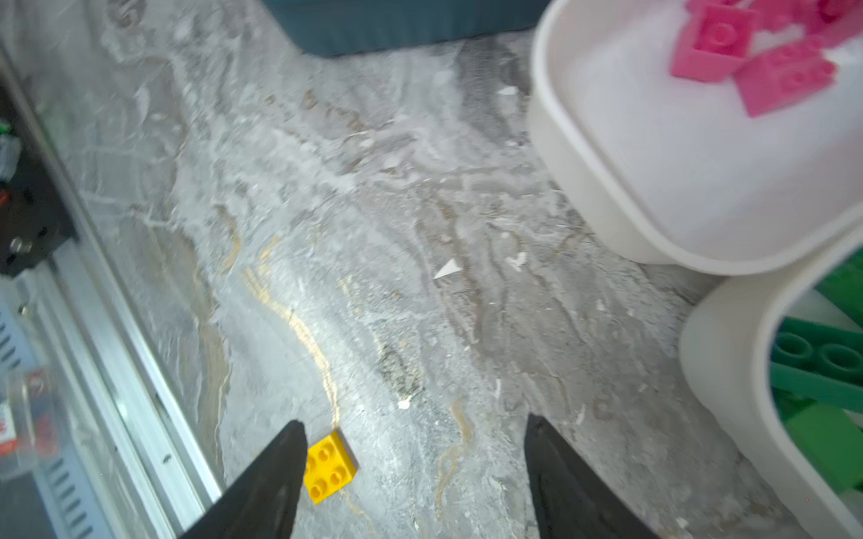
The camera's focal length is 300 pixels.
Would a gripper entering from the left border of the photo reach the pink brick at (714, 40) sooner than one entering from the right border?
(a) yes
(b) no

b

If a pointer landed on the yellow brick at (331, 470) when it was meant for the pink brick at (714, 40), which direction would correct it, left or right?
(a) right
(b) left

a

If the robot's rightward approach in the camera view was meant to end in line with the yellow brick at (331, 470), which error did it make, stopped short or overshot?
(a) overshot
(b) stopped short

a

